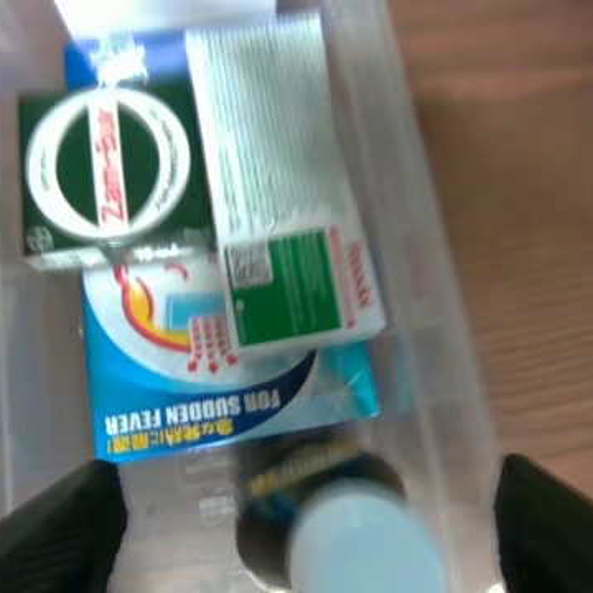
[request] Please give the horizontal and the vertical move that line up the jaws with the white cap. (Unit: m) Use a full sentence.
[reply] The gripper is lined up with the white cap once it moves 0.024 m right and 0.039 m down.
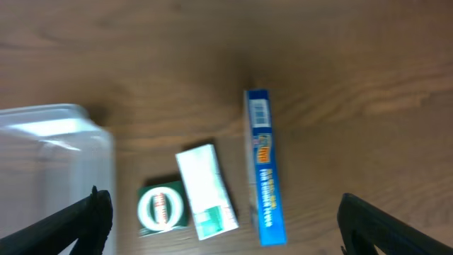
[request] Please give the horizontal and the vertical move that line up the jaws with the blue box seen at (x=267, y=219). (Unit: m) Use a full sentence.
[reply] The gripper is lined up with the blue box once it moves 0.044 m right and 0.114 m down.
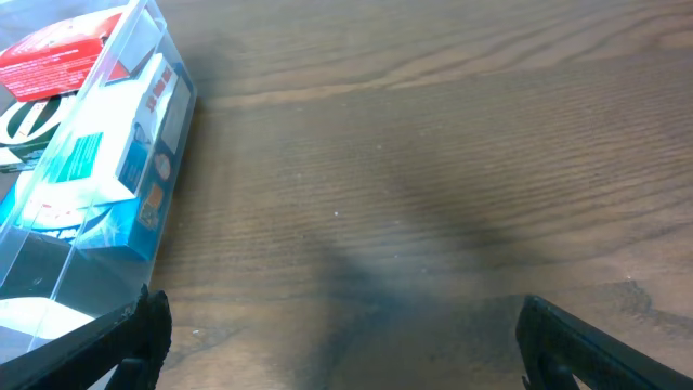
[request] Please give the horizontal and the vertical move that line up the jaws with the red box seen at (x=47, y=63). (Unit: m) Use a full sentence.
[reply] The gripper is lined up with the red box once it moves 0.195 m left and 0.054 m up.
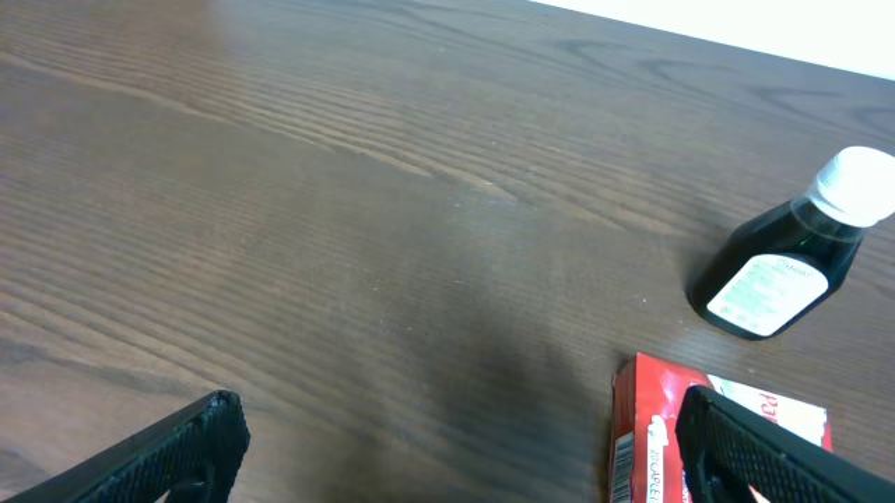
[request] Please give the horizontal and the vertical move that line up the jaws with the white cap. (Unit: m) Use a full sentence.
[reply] The gripper is lined up with the white cap once it moves 0.168 m right and 0.011 m up.
